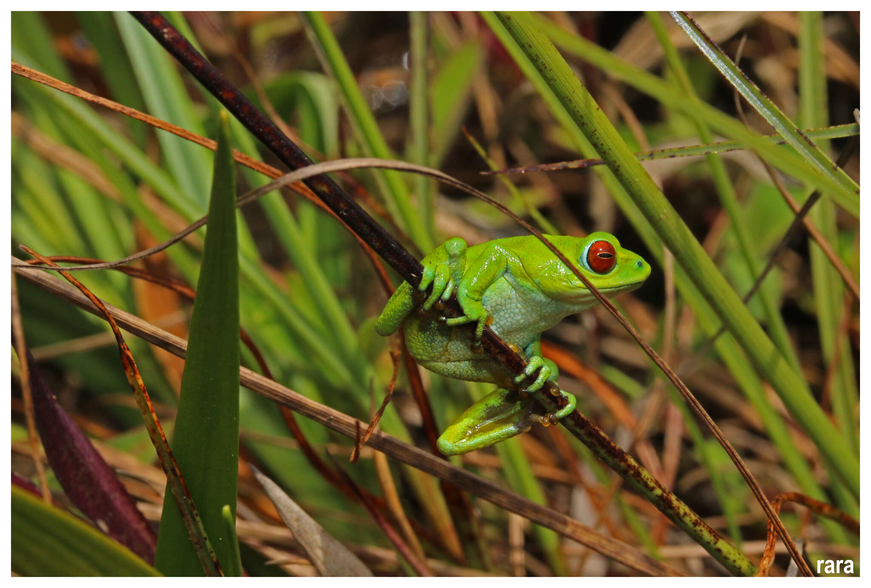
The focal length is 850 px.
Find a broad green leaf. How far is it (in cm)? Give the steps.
Position in the image: (207, 386)
Endpoints: (193, 574), (225, 114)
Span in the image = sqrt((225 - 193)**2 + (574 - 114)**2) = 461 px
Real span ~ 9.3 cm
Distance = focal length * real span / span in the image = 850 * 9.3 / 461 = 17.1 cm
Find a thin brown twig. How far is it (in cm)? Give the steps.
Position in the image: (576, 273)
Endpoints: (320, 163), (786, 534)
Span in the image = sqrt((786 - 320)**2 + (534 - 163)**2) = 596 px
Real span ~ 11.9 cm
Distance = focal length * real span / span in the image = 850 * 11.9 / 596 = 17.0 cm
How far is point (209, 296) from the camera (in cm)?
15.7
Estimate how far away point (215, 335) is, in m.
0.161
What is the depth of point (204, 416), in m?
0.173
